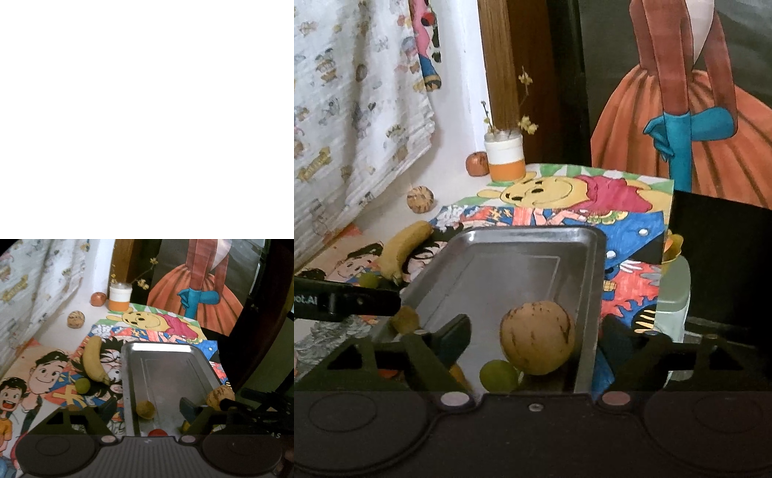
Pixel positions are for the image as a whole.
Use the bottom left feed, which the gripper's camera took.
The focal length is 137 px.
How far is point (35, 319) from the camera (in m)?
0.22
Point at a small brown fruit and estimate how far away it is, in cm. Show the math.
Location: (145, 409)
Edge pixels: (135, 406), (155, 412)
Size in the image = sqrt((155 - 135)^2 + (412 - 406)^2) = 21 px
Real size: about 2.9 cm
Depth = focal length * real size / size in the image = 137 * 2.9 / 21 = 18.9 cm
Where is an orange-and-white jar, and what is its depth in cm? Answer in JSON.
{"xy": [120, 297], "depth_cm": 43.9}
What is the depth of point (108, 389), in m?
0.22
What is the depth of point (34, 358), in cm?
22.2
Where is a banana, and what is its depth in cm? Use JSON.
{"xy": [94, 362], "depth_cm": 22.1}
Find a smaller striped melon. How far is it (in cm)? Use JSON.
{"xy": [76, 319], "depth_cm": 31.9}
